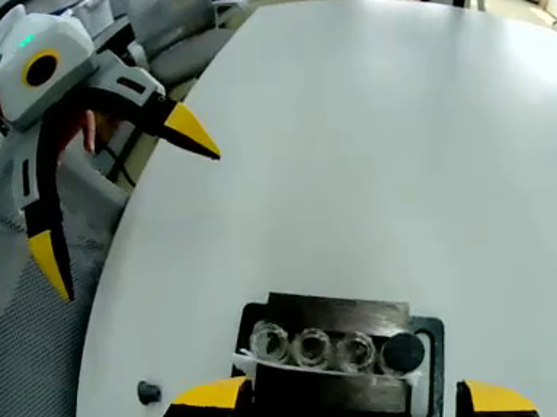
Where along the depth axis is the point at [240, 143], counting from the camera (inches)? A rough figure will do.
13 in.
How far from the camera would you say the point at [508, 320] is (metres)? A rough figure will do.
0.16 m.
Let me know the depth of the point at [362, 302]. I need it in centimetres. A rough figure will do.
16 cm.
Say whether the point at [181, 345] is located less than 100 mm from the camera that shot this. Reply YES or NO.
NO.
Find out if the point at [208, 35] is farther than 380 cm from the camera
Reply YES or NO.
NO.
